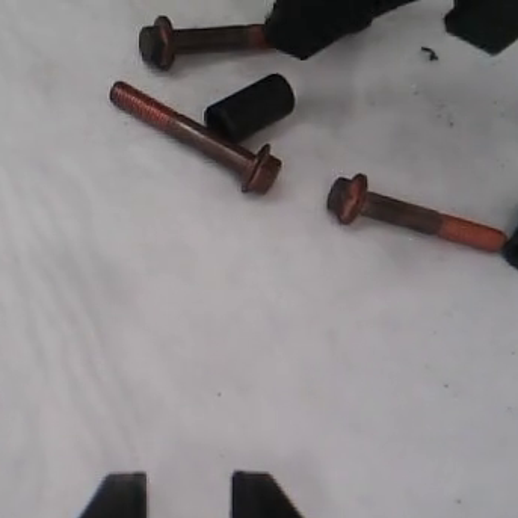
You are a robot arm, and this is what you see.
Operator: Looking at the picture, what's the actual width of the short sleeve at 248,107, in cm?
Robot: Around 1.8 centimetres
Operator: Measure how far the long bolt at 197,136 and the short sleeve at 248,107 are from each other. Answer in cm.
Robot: Around 2.3 centimetres
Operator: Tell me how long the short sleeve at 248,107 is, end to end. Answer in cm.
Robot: Around 3.7 centimetres
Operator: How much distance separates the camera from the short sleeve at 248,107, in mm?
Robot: Around 289 millimetres
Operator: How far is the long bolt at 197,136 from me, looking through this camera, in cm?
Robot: Around 28.6 centimetres
